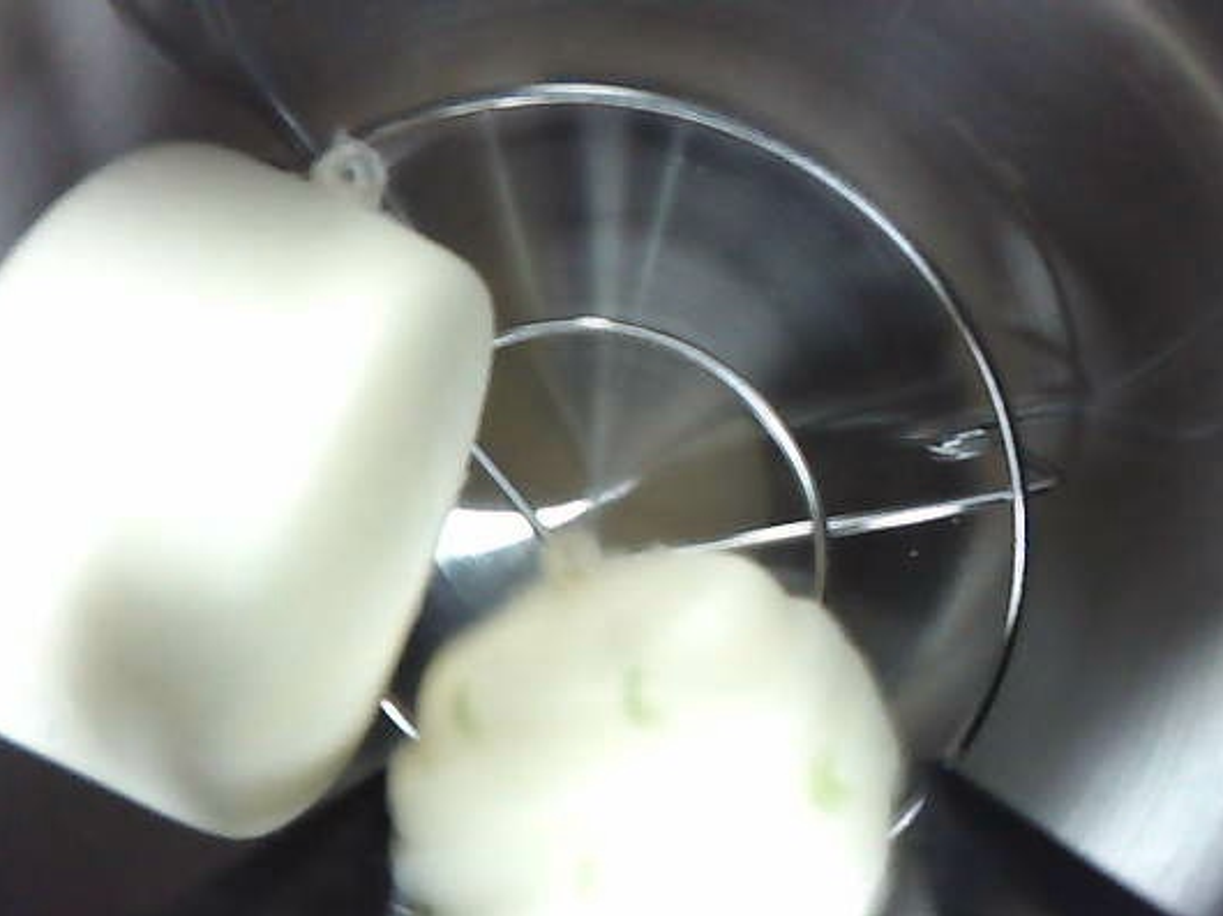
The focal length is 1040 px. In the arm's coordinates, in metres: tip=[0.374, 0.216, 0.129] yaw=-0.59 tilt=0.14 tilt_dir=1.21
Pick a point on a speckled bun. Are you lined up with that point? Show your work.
Speckled bun: at (642, 794)
Spot straight below the gripper: (668, 800)
Error right in the picture: about -0.003 m
Error up in the picture: about 0.009 m
Picture right, in the arm's axes = (cos(yaw), sin(yaw)) = (cos(-0.59), sin(-0.59)) = (0.831, -0.556)
Picture up, in the arm's axes = (-sin(yaw), cos(yaw)) = (0.556, 0.831)
Move = error right * picture right + error up * picture up = -0.003 * (0.831, -0.556) + 0.009 * (0.556, 0.831) = (0.003, 0.009) m
New position = tip + move = (0.374, 0.216) + (0.003, 0.009) = (0.377, 0.225) m
Length of the move = sqrt(0.003^2 + 0.009^2) = 0.009 m
Lined up (within 0.02 m)? 0.009 < 0.02, so yes
